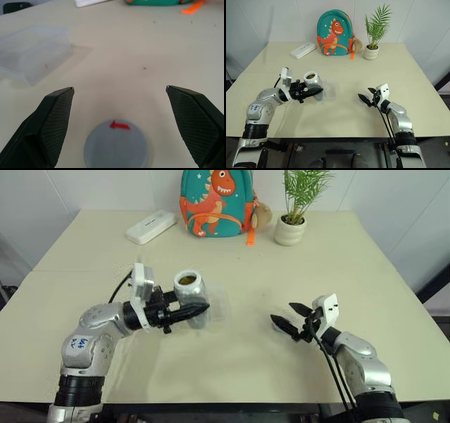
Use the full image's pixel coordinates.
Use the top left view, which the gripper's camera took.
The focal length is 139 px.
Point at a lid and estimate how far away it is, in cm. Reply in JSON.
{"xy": [116, 144], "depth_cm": 11.3}
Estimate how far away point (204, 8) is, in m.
0.36
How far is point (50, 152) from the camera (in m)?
0.06
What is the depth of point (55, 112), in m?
0.07
